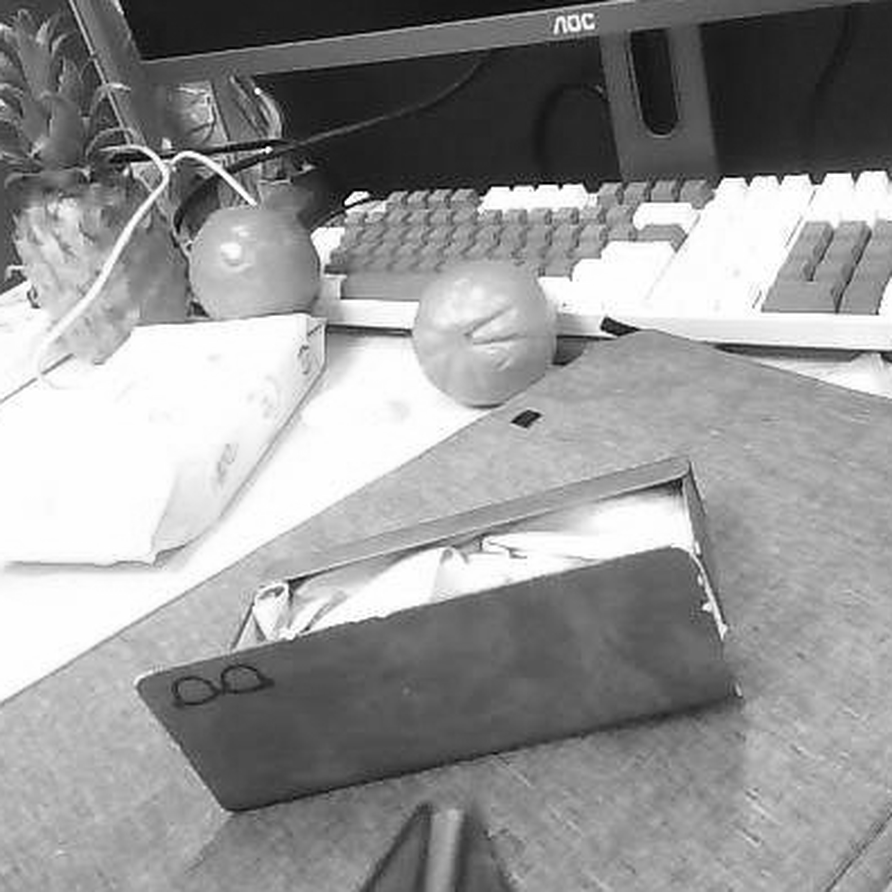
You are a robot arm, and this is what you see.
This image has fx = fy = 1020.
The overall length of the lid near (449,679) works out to 15.9 centimetres.
